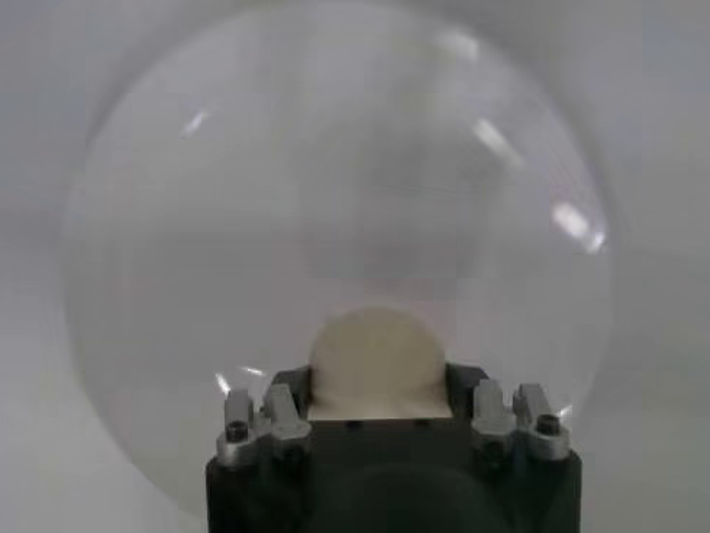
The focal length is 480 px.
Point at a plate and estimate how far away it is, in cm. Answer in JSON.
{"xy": [336, 203], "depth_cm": 29.3}
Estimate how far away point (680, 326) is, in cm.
30.7
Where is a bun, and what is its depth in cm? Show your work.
Location: (377, 359)
Opposite edges: (309, 363), (445, 363)
Apparent size = 445 − 309 = 136 px
Real size ≈ 6.4 cm
Depth = focal length × real size ÷ apparent size = 480 × 6.4 ÷ 136 = 22.6 cm
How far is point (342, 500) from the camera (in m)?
0.132
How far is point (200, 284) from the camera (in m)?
0.287
